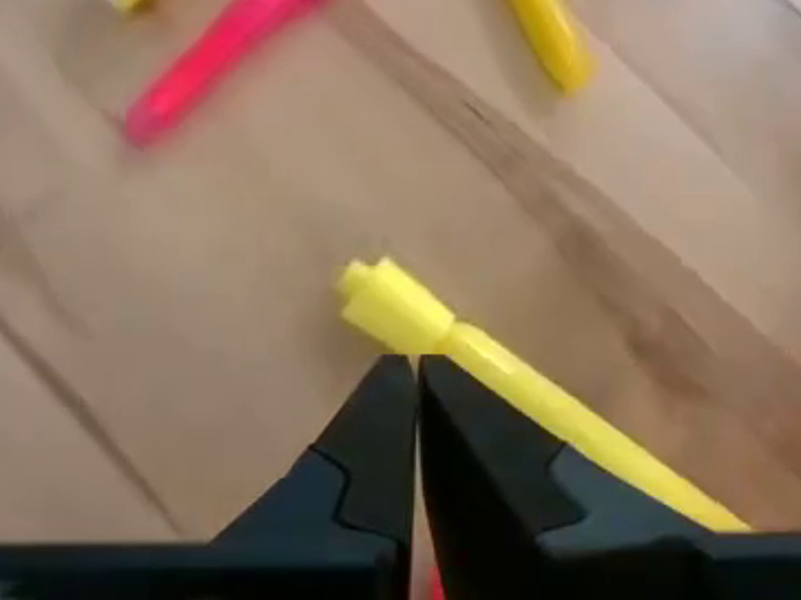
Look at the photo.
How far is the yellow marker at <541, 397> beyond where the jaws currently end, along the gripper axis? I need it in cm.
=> 5.2 centimetres.
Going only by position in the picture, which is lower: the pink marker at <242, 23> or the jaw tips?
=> The jaw tips.
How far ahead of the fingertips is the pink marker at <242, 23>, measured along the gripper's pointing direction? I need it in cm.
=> 10.5 centimetres.
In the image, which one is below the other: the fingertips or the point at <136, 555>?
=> The point at <136, 555>.
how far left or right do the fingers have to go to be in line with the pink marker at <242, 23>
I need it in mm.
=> Left 42 millimetres.
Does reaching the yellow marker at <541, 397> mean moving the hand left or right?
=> Right.
